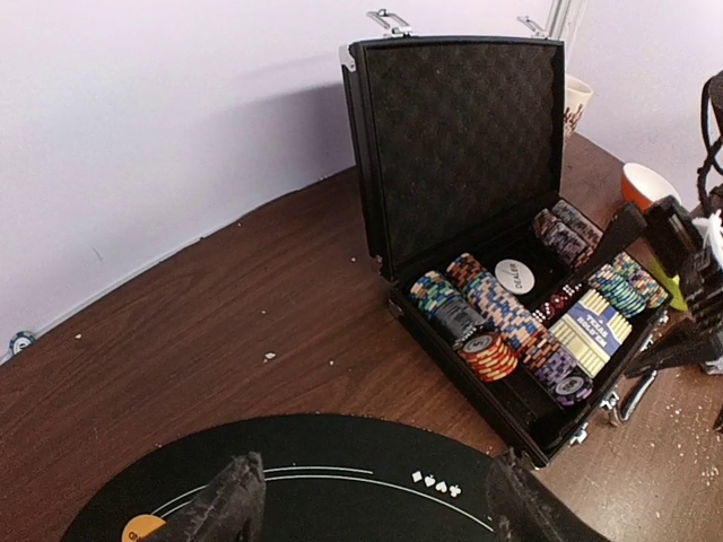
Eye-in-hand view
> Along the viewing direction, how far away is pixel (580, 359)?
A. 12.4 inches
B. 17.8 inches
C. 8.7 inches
A.
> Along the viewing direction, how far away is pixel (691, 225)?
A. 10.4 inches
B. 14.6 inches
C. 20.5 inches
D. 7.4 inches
D.
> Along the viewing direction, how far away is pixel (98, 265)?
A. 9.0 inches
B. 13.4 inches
B.
